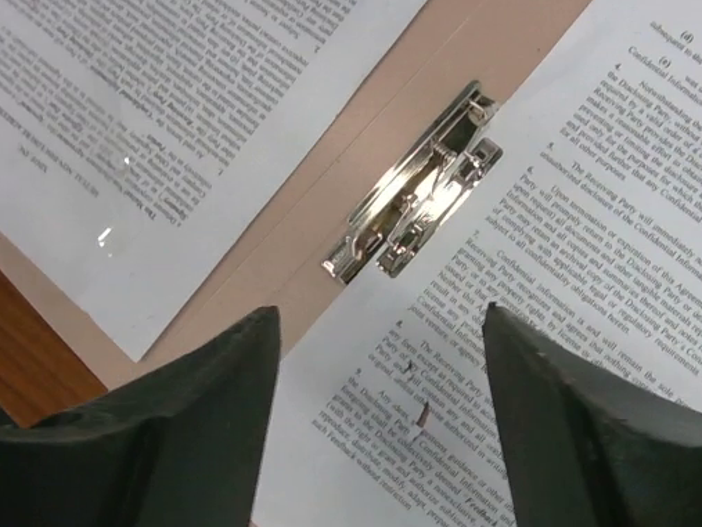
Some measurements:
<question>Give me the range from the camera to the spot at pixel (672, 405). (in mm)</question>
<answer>I'd say 77 mm.</answer>
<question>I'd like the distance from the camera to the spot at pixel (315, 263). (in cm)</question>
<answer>About 22.9 cm.</answer>
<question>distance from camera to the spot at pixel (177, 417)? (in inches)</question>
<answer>Maybe 3.1 in.</answer>
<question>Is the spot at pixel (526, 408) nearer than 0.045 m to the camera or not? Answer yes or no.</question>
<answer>no</answer>
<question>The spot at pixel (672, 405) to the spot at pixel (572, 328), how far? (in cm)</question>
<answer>Just about 13.6 cm.</answer>
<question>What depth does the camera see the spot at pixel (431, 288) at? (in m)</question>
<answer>Estimated at 0.219 m.</answer>
